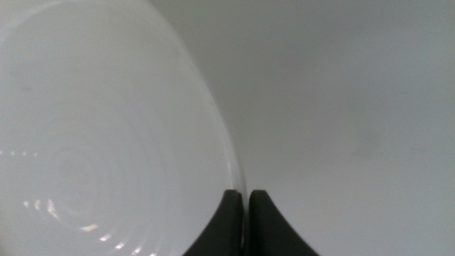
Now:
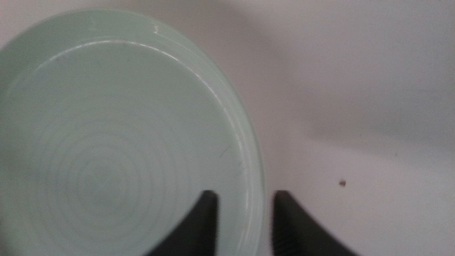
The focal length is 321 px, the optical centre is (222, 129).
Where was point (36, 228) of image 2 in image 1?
out of view
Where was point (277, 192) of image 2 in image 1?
on the gripper
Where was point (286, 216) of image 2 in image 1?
on the gripper
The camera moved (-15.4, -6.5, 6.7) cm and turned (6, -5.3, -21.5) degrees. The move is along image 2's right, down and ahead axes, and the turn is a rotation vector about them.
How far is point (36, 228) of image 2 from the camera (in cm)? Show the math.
Same point in image 1: out of view, so can't triangulate
Depth by eye ≈ 18.2 cm
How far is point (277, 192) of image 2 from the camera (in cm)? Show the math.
Same point in image 1: it moves with the camera, so can't triangulate
Depth by eye ≈ 11.4 cm
